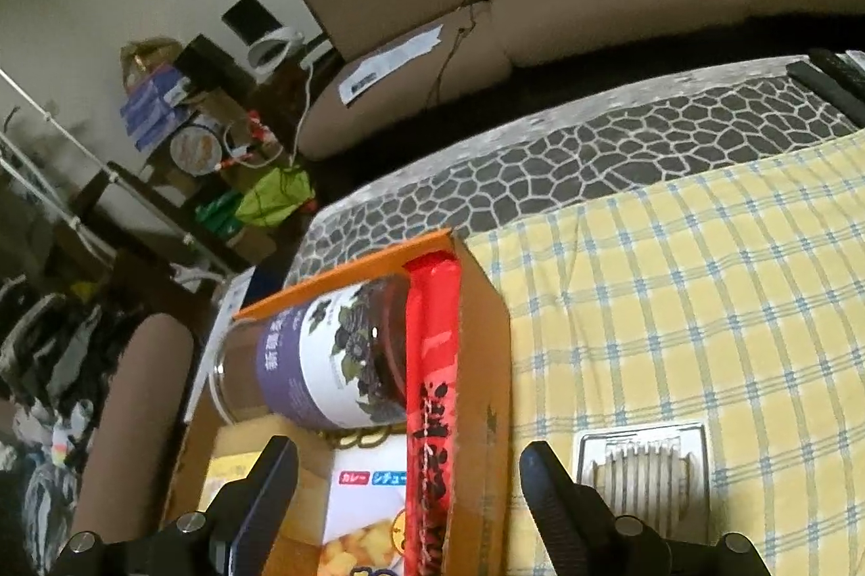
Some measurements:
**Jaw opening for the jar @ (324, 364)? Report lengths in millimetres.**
83 millimetres

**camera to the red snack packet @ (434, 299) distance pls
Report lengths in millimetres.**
217 millimetres

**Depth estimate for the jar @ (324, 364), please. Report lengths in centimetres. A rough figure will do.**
23 centimetres

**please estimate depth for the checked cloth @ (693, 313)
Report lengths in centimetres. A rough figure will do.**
21 centimetres

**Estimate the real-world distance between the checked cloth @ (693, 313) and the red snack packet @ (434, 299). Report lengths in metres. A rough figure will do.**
0.17 metres

